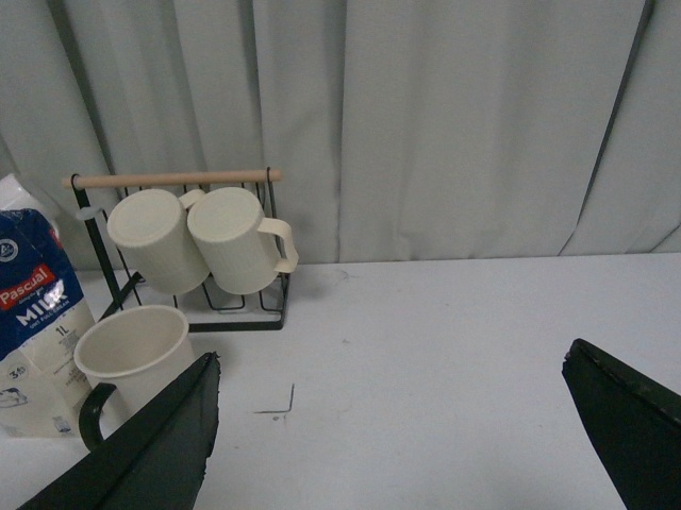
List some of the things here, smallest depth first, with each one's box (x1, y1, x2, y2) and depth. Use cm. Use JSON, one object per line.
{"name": "milk bag", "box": [0, 209, 94, 438], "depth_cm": 34.3}
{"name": "white mug", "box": [107, 189, 210, 294], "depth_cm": 41.5}
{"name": "white mug", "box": [73, 305, 196, 426], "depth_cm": 42.2}
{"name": "white mug", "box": [187, 187, 298, 294], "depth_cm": 42.8}
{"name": "black metal dish rack", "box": [69, 168, 290, 333], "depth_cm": 53.6}

